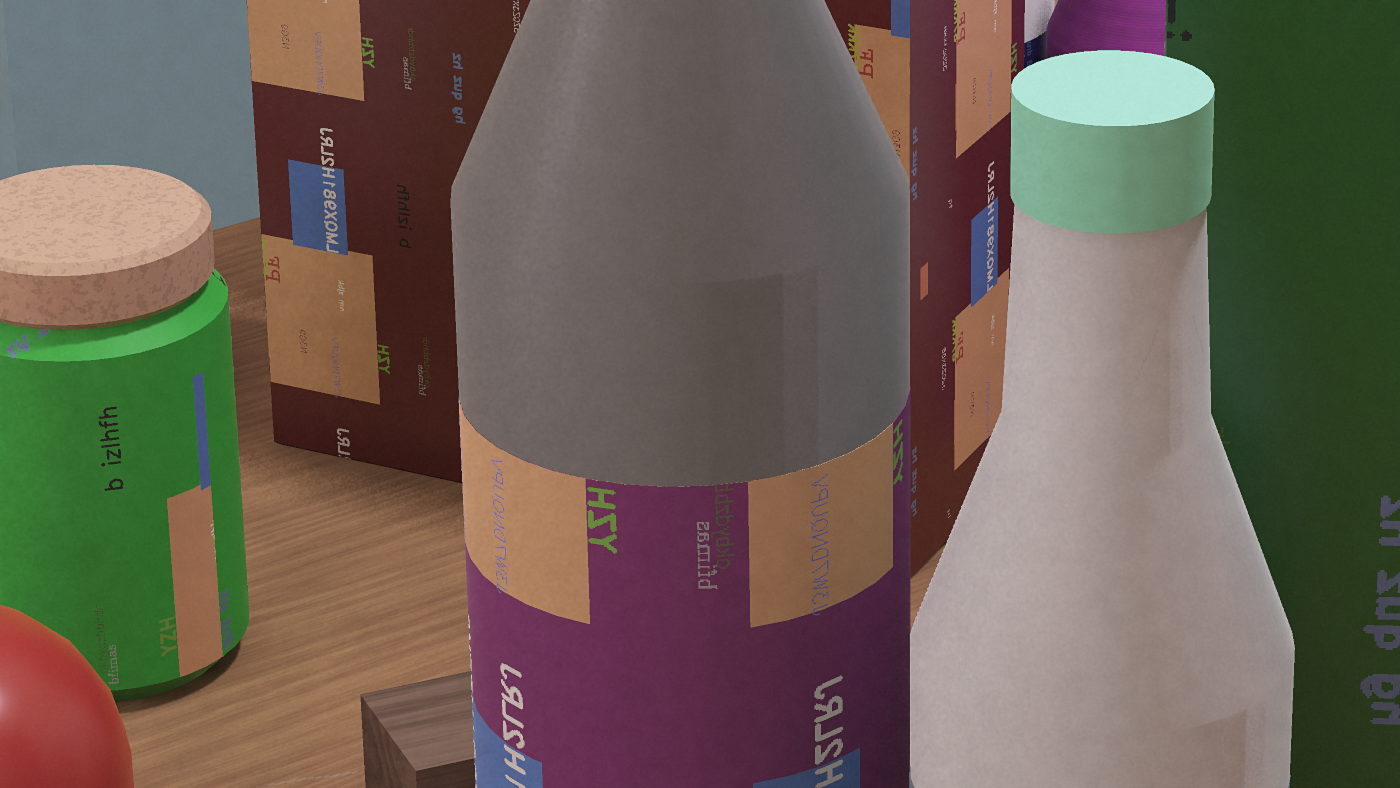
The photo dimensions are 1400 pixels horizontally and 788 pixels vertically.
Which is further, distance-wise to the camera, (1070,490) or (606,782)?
(606,782)

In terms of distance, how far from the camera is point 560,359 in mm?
775

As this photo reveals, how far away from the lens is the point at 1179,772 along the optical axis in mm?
732

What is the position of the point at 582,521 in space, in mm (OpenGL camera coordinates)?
(-19, -21, -786)

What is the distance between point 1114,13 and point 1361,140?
318 millimetres

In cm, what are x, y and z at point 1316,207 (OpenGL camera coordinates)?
(9.8, 3.0, -77.0)

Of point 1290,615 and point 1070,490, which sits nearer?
point 1070,490

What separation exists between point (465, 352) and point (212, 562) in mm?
236

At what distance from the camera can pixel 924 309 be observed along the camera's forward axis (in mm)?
1048

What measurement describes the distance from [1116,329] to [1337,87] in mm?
71

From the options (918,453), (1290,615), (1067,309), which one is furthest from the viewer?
(918,453)

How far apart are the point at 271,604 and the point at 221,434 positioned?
6.4 cm

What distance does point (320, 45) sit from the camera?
1085 mm

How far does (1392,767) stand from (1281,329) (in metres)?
0.08

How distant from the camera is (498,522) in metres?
0.80

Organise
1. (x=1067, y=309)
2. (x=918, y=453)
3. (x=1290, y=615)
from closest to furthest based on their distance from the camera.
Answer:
(x=1067, y=309), (x=1290, y=615), (x=918, y=453)

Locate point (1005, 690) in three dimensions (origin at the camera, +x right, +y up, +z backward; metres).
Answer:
(0.046, -0.045, -0.732)

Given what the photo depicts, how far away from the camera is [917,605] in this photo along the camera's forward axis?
3.474 ft

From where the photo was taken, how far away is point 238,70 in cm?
245.6

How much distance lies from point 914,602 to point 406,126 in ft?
0.51

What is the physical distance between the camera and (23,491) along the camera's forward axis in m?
1.00

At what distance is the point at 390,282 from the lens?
110.2 cm
